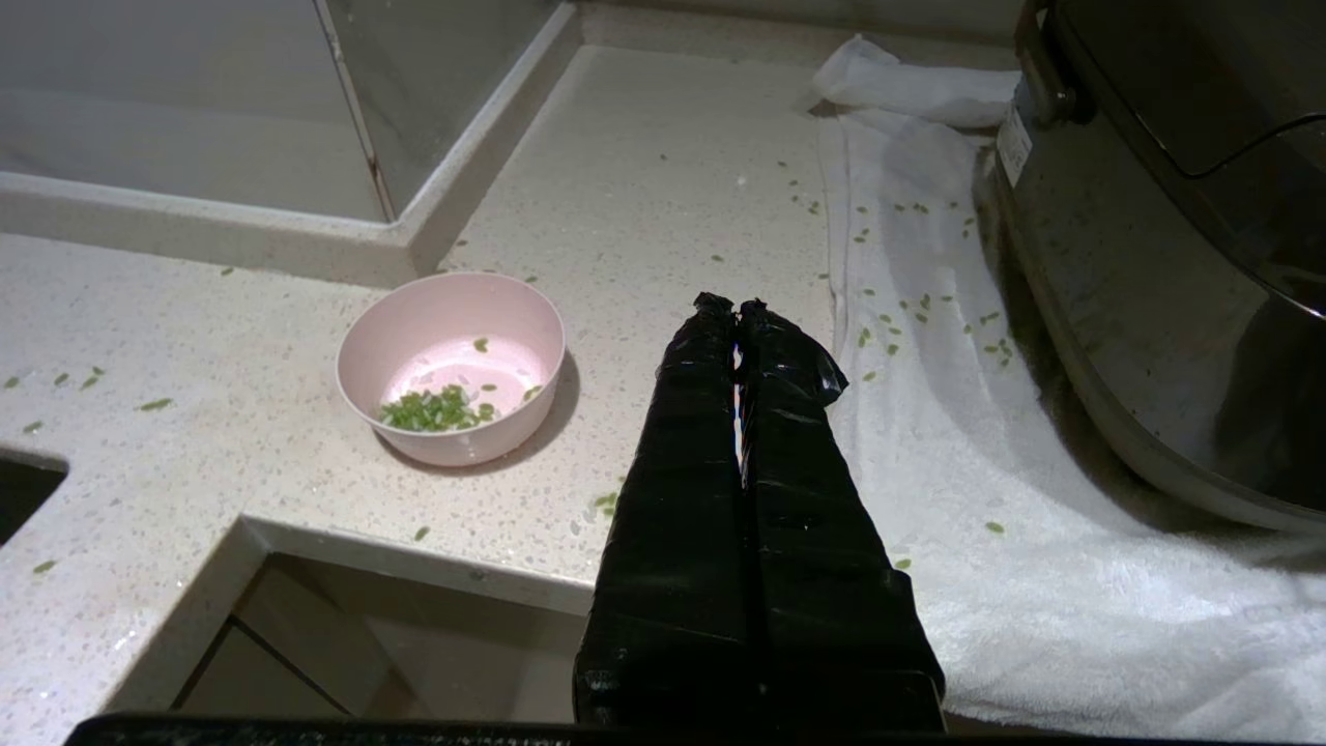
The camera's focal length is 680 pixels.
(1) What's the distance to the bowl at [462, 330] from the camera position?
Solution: The camera is 41.2 cm from the bowl at [462, 330].
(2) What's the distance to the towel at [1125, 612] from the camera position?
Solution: The camera is 31.1 cm from the towel at [1125, 612].
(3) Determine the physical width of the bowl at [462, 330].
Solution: 11.8 cm
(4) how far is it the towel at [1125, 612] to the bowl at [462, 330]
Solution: They're about 37.8 cm apart.
